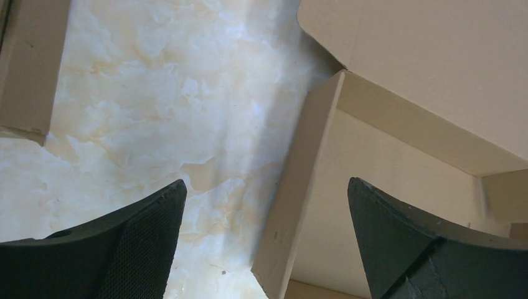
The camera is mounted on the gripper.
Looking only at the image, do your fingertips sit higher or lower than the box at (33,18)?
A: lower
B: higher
A: lower

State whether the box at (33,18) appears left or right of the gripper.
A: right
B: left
B: left

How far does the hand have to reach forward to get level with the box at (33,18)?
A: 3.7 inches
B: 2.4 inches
A: 3.7 inches

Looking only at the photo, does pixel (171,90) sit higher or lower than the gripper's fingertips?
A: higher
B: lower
A: higher

